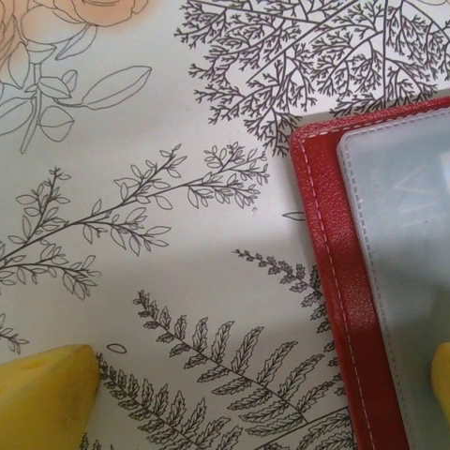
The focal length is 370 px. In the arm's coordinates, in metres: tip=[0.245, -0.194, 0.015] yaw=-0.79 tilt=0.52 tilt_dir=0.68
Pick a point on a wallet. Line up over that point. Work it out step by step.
Wallet: at (435, 199)
Spot straight below the gripper: (277, 354)
Error right in the image ~ 0.041 m
Error up in the image ~ 0.041 m
Image right, in the arm's axes = (cos(yaw), sin(yaw)) = (cos(-0.79), sin(-0.79)) = (0.704, -0.710)
Image up, in the arm's axes = (-sin(yaw), cos(yaw)) = (0.710, 0.704)
Move = error right * image right + error up * image up = 0.041 * (0.704, -0.710) + 0.041 * (0.710, 0.704) = (0.058, 0.000) m
Target = tip + move = (0.245, -0.194) + (0.058, 0.000) = (0.303, -0.194) m
Distance to move = sqrt(0.058**2 + 0.000**2) = 0.058 m
Lined up before the move (within 0.02 m)? 0.058 >= 0.02, so no
